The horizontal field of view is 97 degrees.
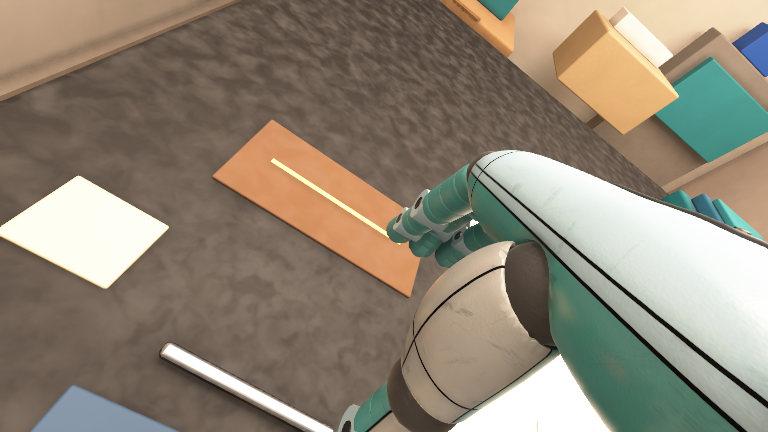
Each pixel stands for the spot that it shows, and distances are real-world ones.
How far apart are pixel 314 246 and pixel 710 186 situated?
11.298 ft

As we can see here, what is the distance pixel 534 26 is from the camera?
2.44 meters

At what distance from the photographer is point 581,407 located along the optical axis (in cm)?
65.9

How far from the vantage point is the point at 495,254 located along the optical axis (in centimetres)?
8.9

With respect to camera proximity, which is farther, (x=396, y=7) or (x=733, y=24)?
(x=733, y=24)

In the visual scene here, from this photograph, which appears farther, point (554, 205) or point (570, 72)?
point (570, 72)

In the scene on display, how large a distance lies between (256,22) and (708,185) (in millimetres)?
3459

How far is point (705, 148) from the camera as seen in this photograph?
241.5 cm

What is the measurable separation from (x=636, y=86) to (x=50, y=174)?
7.735ft

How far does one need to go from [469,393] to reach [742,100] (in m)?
3.16

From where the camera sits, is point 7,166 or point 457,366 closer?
point 457,366

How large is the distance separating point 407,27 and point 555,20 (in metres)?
1.75

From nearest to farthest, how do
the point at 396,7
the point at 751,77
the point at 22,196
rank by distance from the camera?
the point at 22,196, the point at 396,7, the point at 751,77

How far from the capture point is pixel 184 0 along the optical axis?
1.60m

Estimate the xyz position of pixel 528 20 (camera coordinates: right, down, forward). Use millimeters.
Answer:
(1024, -1385, 2423)

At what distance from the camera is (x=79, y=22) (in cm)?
118.5

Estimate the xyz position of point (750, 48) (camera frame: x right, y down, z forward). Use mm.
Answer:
(2188, -1000, 2040)

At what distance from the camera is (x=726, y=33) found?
217.6cm

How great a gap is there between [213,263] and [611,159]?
6.004 feet

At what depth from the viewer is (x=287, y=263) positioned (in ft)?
1.67

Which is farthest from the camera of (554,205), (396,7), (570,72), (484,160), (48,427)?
(570,72)

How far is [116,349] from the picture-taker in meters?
0.36

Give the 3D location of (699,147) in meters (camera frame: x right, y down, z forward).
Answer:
(2.234, -0.485, 2.421)
